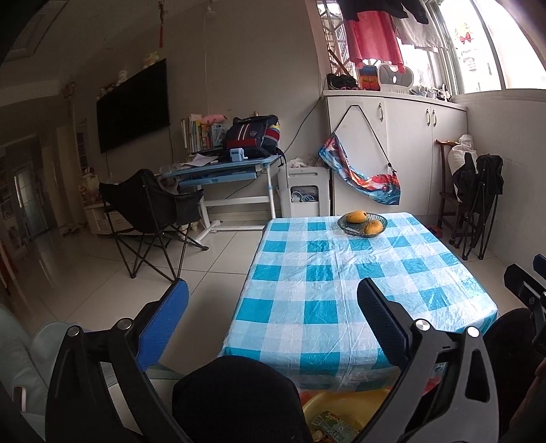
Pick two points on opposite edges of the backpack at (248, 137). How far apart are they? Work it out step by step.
Real span: about 35.2 cm
Edges: (223, 139), (280, 135)
Span in the image = sqrt((280 - 223)^2 + (139 - 135)^2) = 57 px
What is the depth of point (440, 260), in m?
0.361
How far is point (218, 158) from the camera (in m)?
1.378
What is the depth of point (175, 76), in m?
1.423
